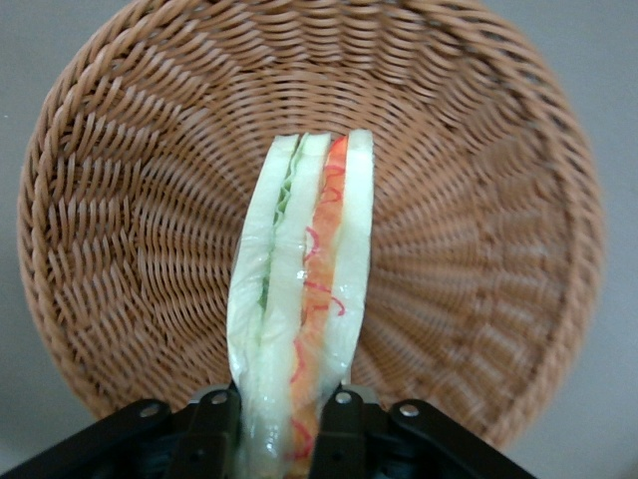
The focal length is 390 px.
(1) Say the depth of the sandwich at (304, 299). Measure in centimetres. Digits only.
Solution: 13.6
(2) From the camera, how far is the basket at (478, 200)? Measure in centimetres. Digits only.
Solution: 22.3
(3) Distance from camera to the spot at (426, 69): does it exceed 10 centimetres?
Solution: yes
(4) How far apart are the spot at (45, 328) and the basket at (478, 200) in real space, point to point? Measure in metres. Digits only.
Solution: 0.252
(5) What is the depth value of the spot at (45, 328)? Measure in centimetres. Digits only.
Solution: 20.8
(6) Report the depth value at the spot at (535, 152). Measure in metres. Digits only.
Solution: 0.183
